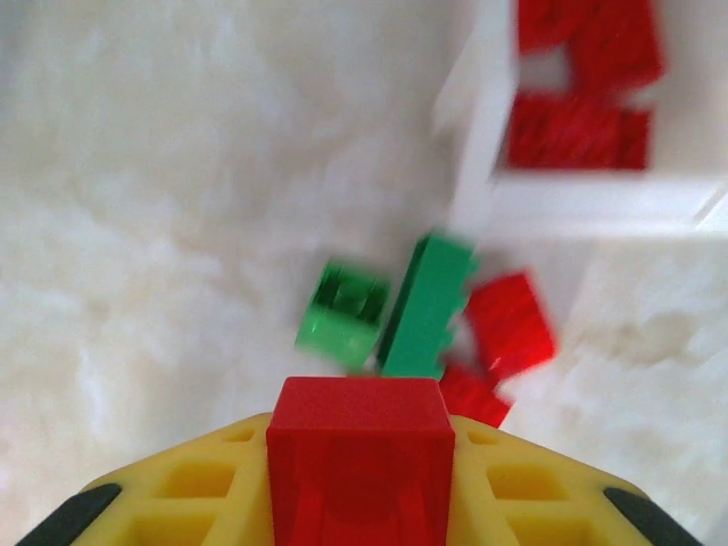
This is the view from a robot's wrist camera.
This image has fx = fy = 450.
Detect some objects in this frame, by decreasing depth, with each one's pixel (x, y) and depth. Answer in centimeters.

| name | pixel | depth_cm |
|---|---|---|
| green toy brick | [416, 332] | 18.1 |
| green toy brick | [342, 321] | 18.0 |
| white box | [685, 190] | 17.5 |

